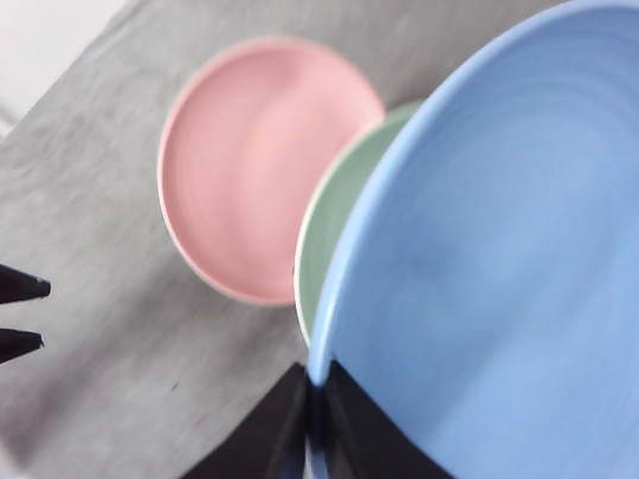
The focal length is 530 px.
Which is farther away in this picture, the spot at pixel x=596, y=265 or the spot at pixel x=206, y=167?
spot at pixel x=206, y=167
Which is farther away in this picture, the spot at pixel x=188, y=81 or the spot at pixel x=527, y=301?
spot at pixel x=188, y=81
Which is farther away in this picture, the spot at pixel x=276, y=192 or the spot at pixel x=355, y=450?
spot at pixel x=276, y=192
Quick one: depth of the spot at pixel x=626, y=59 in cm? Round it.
16
